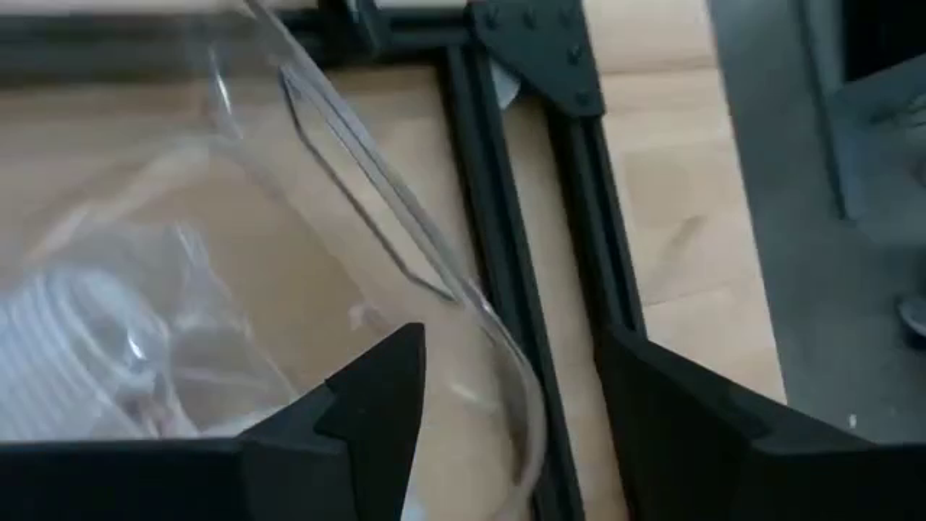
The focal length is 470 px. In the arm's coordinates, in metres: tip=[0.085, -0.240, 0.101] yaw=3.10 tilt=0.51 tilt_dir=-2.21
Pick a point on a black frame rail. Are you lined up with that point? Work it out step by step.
Black frame rail: at (508, 174)
Where the gripper would land: (418, 315)
Offset right in the image ≈ 0.039 m
Offset up in the image ≈ 0.066 m
Image right, in the arm's axes = (cos(yaw), sin(yaw)) = (cos(3.10), sin(3.10)) = (-0.999, 0.042)
Image up, in the arm's axes = (-sin(yaw), cos(yaw)) = (-0.042, -0.999)
Move = offset right × image right + offset up × image up = 0.039 × (-0.999, 0.042) + 0.066 × (-0.042, -0.999) = (-0.042, -0.064) m
Target = tip + move = (0.085, -0.240) + (-0.042, -0.064) = (0.043, -0.304) m
Length of the move = √((-0.042)² + (-0.064)²) = 0.077 m
Lined up (within 0.02 m)? 0.077 ≥ 0.02, so no
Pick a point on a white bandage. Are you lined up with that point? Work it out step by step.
White bandage: at (58, 348)
Where the gripper would land: (418, 315)
Offset right in the image ≈ -0.136 m
Offset up in the image ≈ -0.011 m
Image right, in the arm's axes = (cos(yaw), sin(yaw)) = (cos(3.10), sin(3.10)) = (-0.999, 0.042)
Image up, in the arm's axes = (-sin(yaw), cos(yaw)) = (-0.042, -0.999)
Move = offset right × image right + offset up × image up = -0.136 × (-0.999, 0.042) + (-0.011) × (-0.042, -0.999) = (0.136, 0.005) m
Target = tip + move = (0.085, -0.240) + (0.136, 0.005) = (0.221, -0.235) m
Length of the move = √(0.136² + 0.005²) = 0.136 m
Lined up (within 0.02 m)? 0.136 ≥ 0.02, so no
